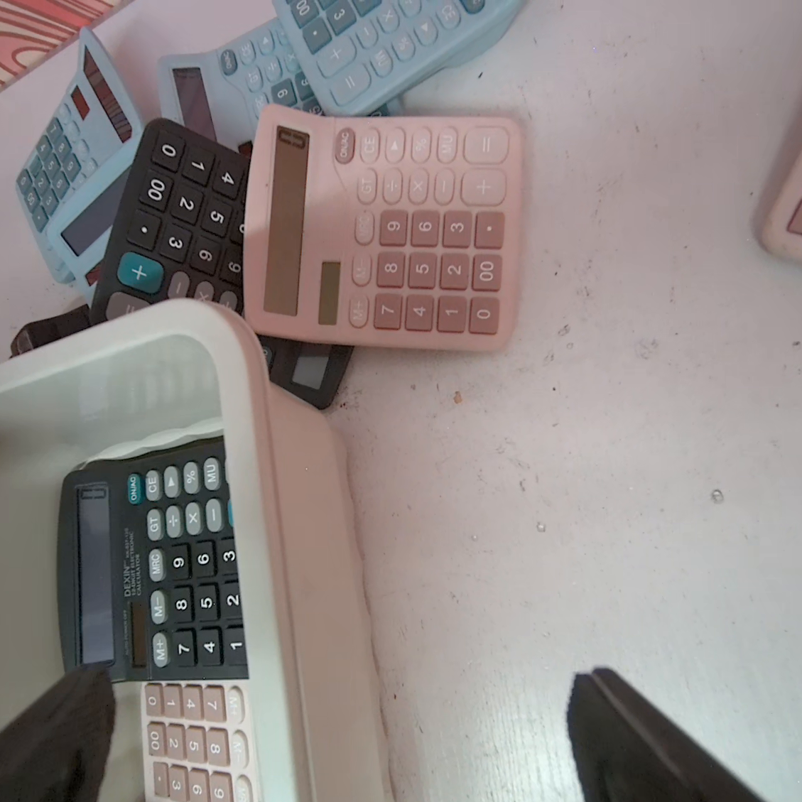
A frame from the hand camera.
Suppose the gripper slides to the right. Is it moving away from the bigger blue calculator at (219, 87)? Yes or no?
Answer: Yes.
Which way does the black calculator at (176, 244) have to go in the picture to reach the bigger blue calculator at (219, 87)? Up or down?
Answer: Up.
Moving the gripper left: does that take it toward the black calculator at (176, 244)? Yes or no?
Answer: Yes.
